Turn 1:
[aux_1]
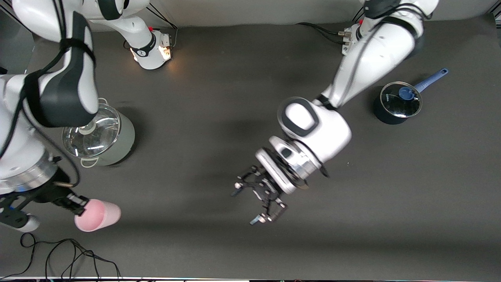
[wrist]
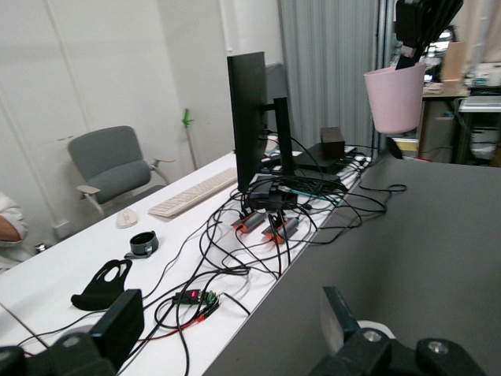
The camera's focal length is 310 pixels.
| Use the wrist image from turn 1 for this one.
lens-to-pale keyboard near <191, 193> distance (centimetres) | 113.1 |
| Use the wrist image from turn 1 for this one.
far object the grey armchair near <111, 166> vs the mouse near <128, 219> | grey armchair |
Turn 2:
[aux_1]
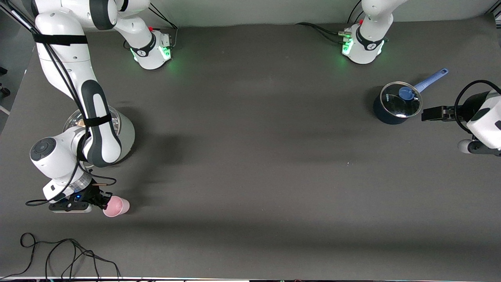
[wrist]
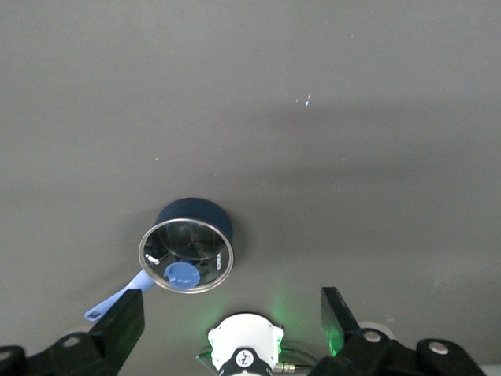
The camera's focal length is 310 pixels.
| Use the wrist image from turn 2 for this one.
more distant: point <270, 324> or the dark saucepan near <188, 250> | point <270, 324> |
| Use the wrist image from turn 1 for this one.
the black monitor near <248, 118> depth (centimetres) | 79.7 |
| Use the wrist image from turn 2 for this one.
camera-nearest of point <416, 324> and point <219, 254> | point <219, 254> |
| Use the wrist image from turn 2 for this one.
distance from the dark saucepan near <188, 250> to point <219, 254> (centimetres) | 5.6 |
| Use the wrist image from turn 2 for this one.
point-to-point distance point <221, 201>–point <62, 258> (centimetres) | 38.2 |
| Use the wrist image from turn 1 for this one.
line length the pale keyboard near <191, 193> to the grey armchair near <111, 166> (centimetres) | 110.4 |
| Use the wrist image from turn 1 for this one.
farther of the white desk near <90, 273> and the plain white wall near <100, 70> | plain white wall |
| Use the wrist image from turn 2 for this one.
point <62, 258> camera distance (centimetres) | 66.4 |
